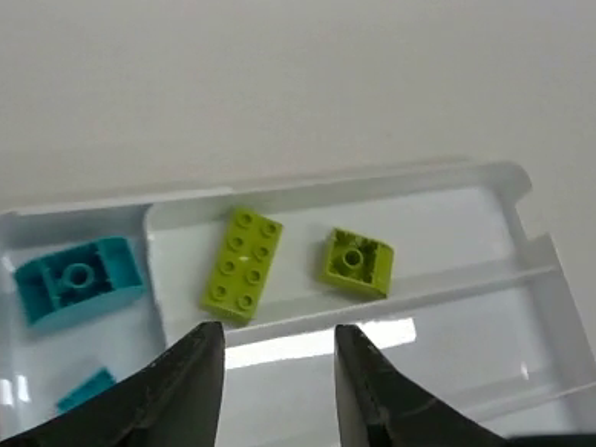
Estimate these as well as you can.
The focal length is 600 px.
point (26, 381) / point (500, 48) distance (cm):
43
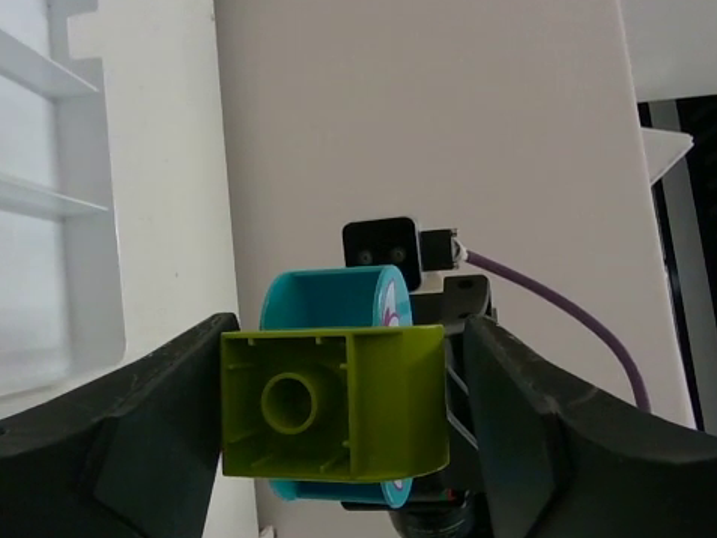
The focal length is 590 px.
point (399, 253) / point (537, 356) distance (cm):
21
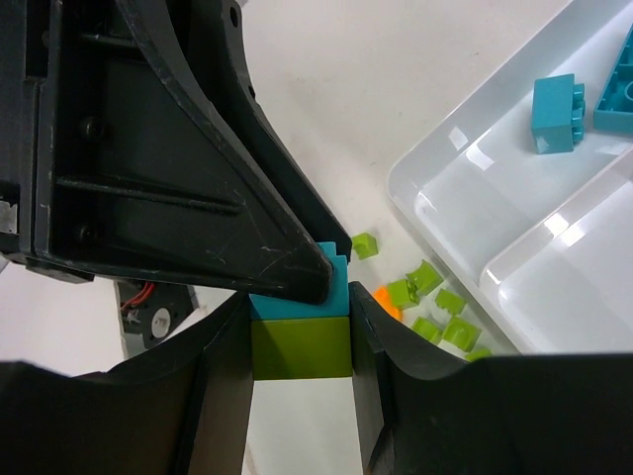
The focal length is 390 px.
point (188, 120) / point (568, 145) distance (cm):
21
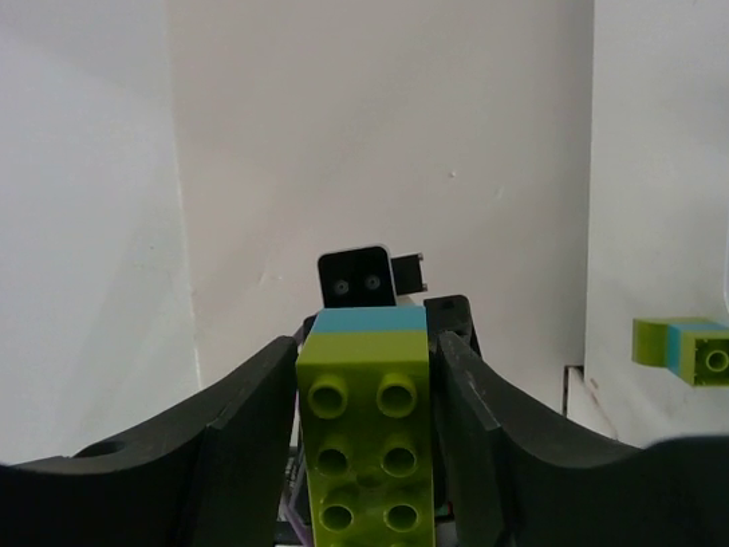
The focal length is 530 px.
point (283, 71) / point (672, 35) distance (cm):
47
